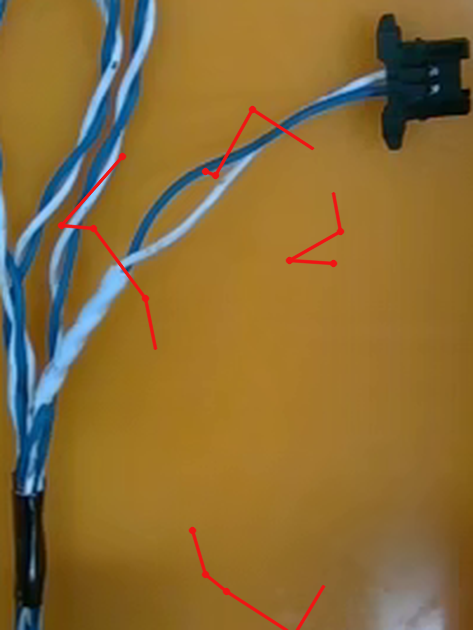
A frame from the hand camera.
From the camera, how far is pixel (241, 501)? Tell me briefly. The camera is 13.4 centimetres from pixel (241, 501).
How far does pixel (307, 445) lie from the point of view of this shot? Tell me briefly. That's 13.2 centimetres.
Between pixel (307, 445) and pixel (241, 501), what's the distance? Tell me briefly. I'd say 1.2 centimetres.
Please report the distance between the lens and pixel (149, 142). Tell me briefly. That's 11.4 centimetres.
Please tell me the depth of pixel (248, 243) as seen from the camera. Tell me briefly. It's roughly 12.1 centimetres from the lens.
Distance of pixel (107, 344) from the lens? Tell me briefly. 12.2 centimetres or so.
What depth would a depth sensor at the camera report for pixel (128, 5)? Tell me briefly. Its depth is about 10.8 centimetres.
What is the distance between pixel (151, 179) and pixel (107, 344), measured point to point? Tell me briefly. Straight line: 2.3 centimetres.
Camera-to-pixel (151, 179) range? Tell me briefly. About 11.6 centimetres from the camera.
